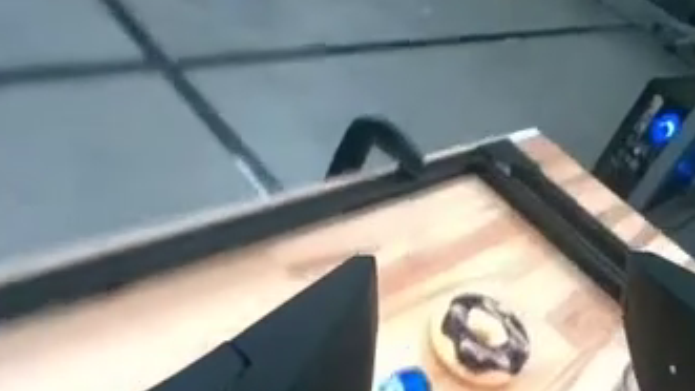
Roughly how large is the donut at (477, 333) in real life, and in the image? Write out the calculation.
Real span ≈ 7.6 cm
Edge pixels: (447, 307), (515, 376)
Apparent span = √((515 − 447)² + (376 − 307)²) = 97 px
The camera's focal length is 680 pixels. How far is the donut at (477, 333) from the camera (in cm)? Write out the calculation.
Distance = focal length × real span / apparent span = 680 × 7.6 / 97 = 53.3 cm
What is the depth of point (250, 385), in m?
0.064
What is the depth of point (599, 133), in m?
3.411
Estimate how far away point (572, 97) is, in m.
3.656
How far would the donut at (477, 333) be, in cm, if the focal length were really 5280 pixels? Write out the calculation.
Distance = focal length × real span / apparent span = 5280 × 7.6 / 97 = 413.7 cm
